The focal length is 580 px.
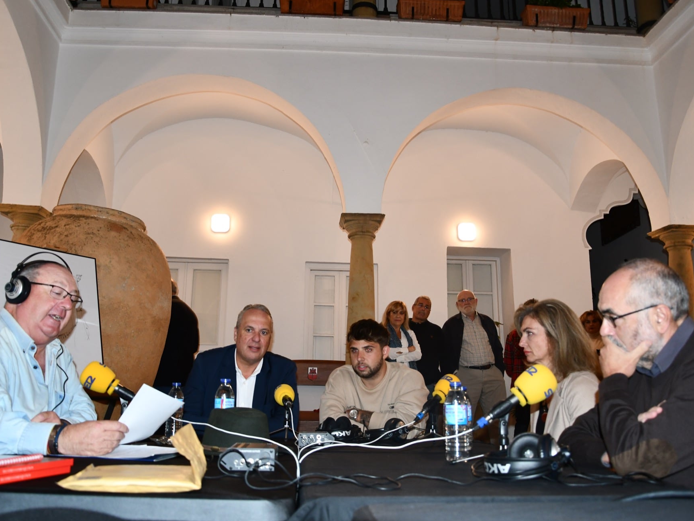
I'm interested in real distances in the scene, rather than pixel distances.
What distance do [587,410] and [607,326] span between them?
1.66ft

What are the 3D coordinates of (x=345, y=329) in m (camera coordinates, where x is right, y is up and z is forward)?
(-0.02, -0.92, 7.75)

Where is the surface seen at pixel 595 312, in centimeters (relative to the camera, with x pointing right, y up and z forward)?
(241, -51, 567)

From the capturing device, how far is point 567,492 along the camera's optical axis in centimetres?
118

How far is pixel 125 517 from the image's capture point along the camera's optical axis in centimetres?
106

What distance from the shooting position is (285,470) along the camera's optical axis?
4.33ft

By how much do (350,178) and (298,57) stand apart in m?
1.33

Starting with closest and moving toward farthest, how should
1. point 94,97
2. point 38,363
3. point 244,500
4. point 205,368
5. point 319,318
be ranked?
point 244,500, point 38,363, point 205,368, point 94,97, point 319,318

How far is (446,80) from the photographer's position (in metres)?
5.81

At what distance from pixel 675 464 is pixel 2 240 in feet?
9.42

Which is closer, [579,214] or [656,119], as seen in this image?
[656,119]

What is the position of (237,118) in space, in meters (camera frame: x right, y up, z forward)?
(-1.50, 1.94, 8.00)

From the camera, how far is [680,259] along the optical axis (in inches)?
231

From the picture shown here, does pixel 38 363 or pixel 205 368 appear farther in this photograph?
pixel 205 368

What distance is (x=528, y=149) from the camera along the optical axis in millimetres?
8225

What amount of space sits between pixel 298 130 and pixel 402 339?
361 cm

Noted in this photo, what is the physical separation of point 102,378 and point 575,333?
182cm

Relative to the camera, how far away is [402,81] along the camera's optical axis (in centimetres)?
578

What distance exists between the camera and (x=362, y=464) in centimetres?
166

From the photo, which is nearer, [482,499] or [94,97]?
[482,499]

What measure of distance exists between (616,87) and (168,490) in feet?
19.9

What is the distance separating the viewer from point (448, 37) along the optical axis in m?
5.81

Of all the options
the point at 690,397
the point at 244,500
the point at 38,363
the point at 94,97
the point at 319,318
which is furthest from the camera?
the point at 319,318
